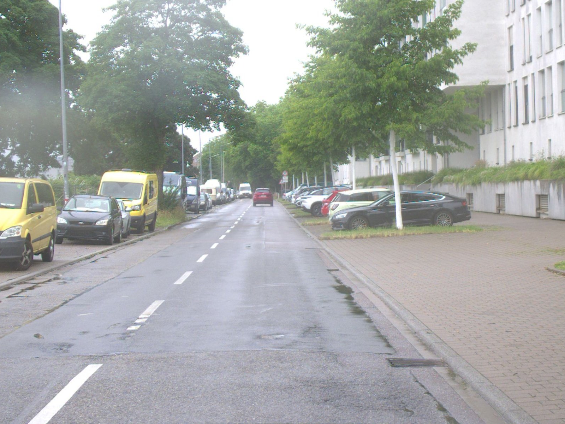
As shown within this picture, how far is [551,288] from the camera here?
16019 mm

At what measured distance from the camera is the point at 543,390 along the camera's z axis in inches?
338

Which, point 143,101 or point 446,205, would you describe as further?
point 143,101

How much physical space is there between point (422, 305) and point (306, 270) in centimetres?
704

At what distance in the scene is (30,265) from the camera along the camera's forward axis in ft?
79.5

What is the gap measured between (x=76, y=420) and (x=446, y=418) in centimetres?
240

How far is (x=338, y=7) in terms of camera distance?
127 feet

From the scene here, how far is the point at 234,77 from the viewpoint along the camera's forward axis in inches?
2554

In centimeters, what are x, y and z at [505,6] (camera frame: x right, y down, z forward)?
(1189, -1087, 6447)

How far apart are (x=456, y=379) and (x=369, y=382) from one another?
2.47 ft

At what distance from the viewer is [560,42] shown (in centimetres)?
5533

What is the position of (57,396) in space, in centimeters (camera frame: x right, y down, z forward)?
(-157, 128, 844)

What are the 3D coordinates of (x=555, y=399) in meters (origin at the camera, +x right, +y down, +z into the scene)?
(1.85, 1.27, 8.22)

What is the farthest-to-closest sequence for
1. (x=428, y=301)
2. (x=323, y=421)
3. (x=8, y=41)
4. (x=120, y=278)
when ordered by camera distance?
(x=8, y=41) → (x=120, y=278) → (x=428, y=301) → (x=323, y=421)

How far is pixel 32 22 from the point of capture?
7473 cm

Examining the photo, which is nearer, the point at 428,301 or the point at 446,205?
the point at 428,301

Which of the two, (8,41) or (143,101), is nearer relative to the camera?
(143,101)

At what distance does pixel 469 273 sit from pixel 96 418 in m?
12.2

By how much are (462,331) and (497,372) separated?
2.70 m

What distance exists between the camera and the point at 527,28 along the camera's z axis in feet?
202

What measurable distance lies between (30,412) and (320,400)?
199 cm

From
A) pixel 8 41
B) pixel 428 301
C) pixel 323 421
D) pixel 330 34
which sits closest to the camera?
pixel 323 421

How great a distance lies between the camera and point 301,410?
8054 mm
